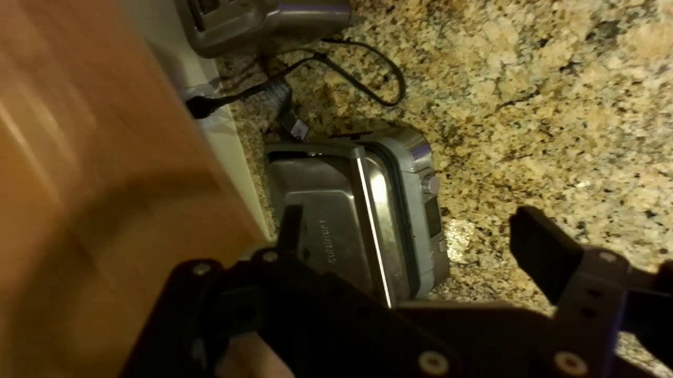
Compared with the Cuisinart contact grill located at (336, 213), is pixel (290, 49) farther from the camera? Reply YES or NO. YES.
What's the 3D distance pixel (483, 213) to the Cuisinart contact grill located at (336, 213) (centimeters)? About 25 centimeters apart.
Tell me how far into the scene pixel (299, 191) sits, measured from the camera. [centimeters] Depth: 62 centimeters.
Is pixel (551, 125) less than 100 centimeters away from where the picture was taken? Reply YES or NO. YES.
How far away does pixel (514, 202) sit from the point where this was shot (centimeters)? Roughly 60 centimeters from the viewpoint.
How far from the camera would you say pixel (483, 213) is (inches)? That's 25 inches.
